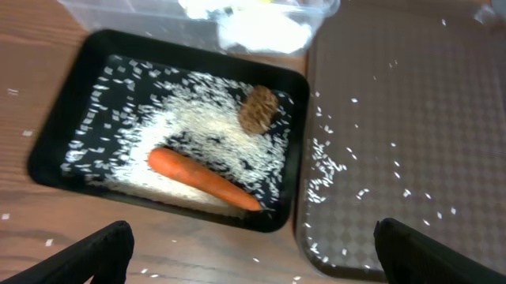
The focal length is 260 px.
Tell me which is wider in reality: the black tray at (107, 42) or the orange carrot at (175, 166).
=> the black tray
answer left or right: which way must the orange carrot at (175, 166) move to be horizontally centred in the image?
=> right
Relative to the orange carrot at (175, 166), is the black tray at (107, 42) up or down in the image?
=> up
Which way must the black tray at (107, 42) move to be centred horizontally in the photo, right or left?
=> right
